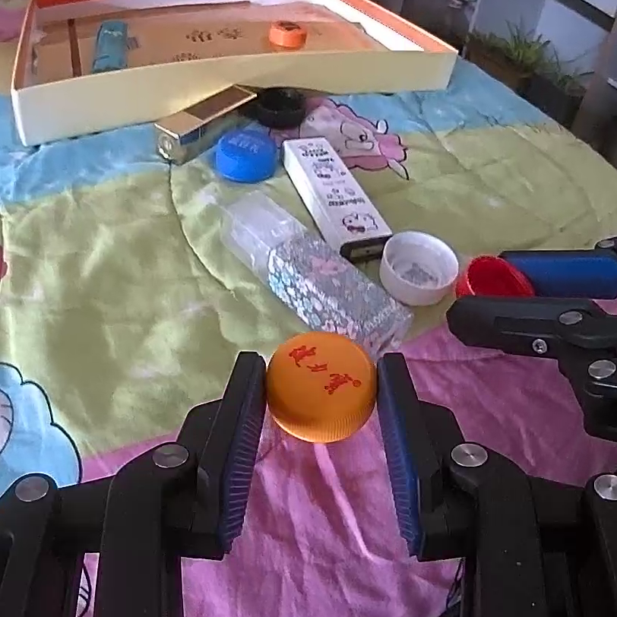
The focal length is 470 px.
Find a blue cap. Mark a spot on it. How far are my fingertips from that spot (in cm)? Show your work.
Where the fingertips would meet: pixel (323, 367), depth ≈ 13.1 cm
Blue cap: pixel (246, 153), depth ≈ 21.2 cm
Forward = object depth − fingertip depth = 21.2 − 13.1 = 8.1 cm
Right of the fingertips ≈ -3.6 cm
Down from the fingertips ≈ -7.7 cm
Distance = √(forward² + right² + down²) = √(8.1² + (-3.6)² + (-7.7)²) = 11.7 cm
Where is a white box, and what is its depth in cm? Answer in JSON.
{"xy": [347, 219], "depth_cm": 19.1}
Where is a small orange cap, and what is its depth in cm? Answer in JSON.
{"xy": [317, 380], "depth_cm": 11.5}
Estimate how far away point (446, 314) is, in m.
0.176
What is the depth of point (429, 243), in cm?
18.8
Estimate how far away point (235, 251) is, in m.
0.178
